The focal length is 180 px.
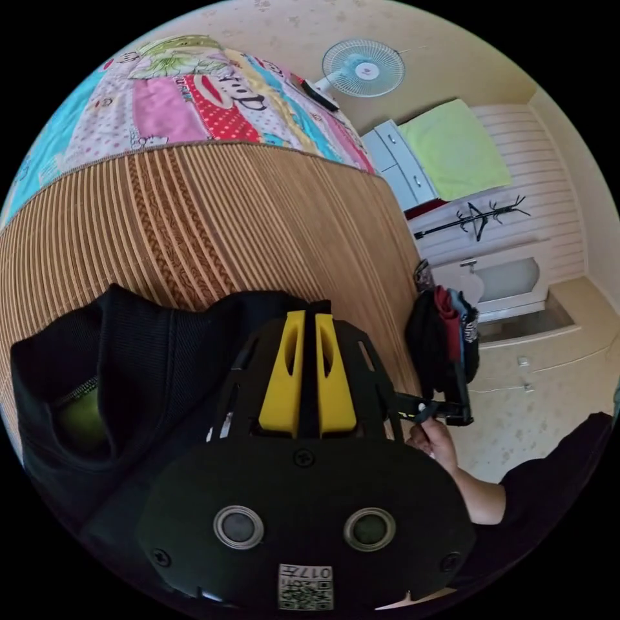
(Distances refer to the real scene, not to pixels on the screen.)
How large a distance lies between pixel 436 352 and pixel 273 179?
64.7cm

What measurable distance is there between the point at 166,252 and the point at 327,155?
0.516 m

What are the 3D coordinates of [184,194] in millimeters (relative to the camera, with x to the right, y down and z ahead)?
(-154, -145, 154)

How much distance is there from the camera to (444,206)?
1.469 metres

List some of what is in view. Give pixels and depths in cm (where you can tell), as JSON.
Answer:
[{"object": "woven bamboo mat", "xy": [258, 212], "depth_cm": 22.7}, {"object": "fan", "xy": [363, 68]}, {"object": "colourful patchwork quilt", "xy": [194, 97]}, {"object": "black long sleeve", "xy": [135, 369]}, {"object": "green cloth", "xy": [456, 148]}]

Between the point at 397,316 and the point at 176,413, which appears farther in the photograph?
the point at 397,316

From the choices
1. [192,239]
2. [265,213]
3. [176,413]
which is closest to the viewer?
[176,413]

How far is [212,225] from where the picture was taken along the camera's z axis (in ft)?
0.586

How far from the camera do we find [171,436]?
0.112m

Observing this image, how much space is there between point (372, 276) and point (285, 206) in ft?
0.896

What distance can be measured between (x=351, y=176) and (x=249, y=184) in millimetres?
416

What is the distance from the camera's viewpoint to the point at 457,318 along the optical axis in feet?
1.500

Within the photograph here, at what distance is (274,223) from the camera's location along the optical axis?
0.242 m

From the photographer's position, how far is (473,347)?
456 millimetres

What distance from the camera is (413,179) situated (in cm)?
125.8

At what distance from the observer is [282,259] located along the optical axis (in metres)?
0.247

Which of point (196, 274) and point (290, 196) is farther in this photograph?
point (290, 196)

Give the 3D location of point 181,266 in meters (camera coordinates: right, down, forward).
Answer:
(-0.136, -0.051, 0.153)
